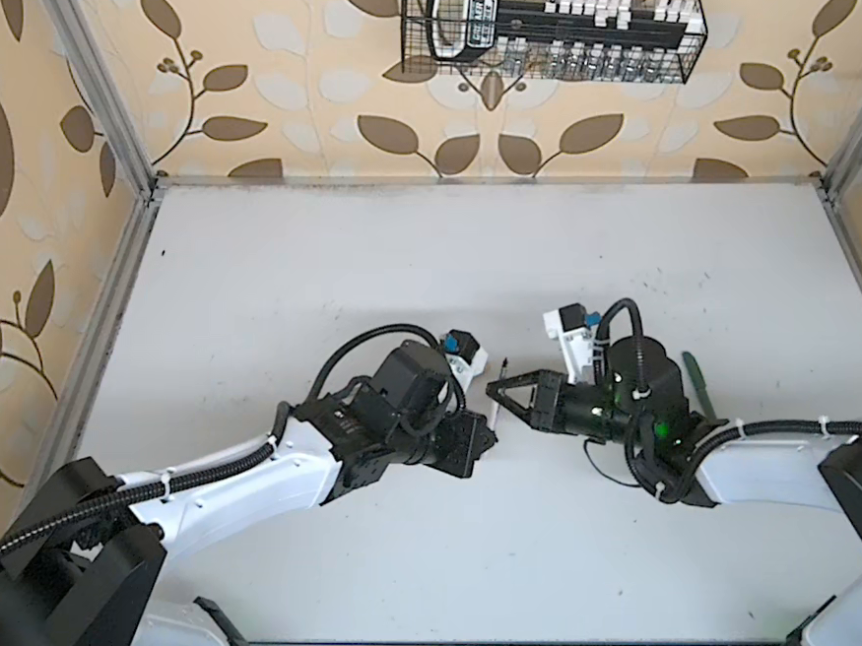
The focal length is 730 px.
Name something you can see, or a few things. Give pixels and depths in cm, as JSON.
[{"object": "black white tool in basket", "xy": [466, 15], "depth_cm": 84.7}]
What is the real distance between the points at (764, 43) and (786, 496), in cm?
72.2
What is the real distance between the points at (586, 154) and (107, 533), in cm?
94.3
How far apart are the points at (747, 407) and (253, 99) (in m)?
0.844
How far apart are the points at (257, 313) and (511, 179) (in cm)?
48.5
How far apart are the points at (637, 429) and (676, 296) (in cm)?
41.0
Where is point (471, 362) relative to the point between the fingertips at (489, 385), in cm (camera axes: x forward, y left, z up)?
-8.0, 2.4, 3.9
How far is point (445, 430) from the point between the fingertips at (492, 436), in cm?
11.8
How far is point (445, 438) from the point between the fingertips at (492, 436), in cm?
11.9
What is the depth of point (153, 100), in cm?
113.9
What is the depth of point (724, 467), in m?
0.645
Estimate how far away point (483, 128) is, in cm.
117.5
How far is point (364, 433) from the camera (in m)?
0.641
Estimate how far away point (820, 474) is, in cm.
50.1
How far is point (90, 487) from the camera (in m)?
0.457
